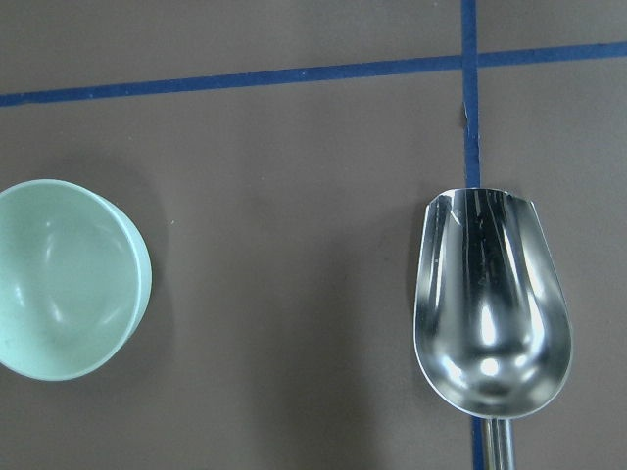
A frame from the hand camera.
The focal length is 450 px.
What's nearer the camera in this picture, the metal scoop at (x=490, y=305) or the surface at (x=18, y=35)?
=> The metal scoop at (x=490, y=305).
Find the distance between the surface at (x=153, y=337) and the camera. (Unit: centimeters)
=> About 35.6 cm.
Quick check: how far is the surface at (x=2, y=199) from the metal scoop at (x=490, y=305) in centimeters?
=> About 34.3 cm.
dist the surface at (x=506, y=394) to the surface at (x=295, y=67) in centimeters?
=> About 26.8 cm.
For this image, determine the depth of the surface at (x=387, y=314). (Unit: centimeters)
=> About 33.2 cm.
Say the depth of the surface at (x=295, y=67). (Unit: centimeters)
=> About 33.5 cm.
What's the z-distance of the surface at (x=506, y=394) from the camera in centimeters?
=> About 29.1 cm.
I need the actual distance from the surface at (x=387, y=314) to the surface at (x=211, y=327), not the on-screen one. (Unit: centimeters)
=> About 13.5 cm.
